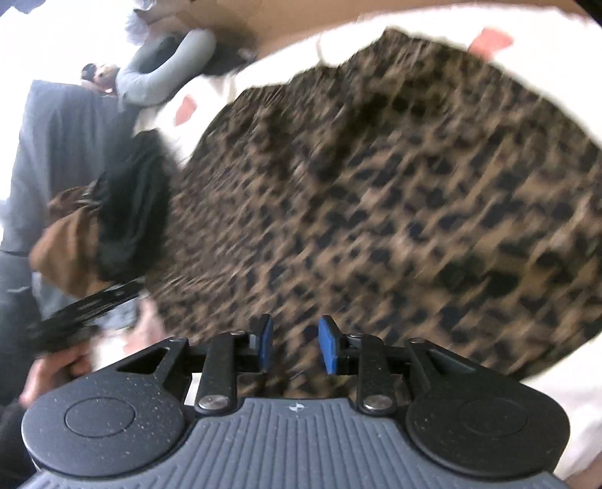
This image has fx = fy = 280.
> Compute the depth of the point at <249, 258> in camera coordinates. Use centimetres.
29 cm.
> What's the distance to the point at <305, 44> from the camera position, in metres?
0.39 m.
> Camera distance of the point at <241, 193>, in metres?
0.32 m.
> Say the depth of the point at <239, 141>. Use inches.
15 in.
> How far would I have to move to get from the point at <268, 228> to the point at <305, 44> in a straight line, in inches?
14 in.
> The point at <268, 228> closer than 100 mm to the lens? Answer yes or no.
No.
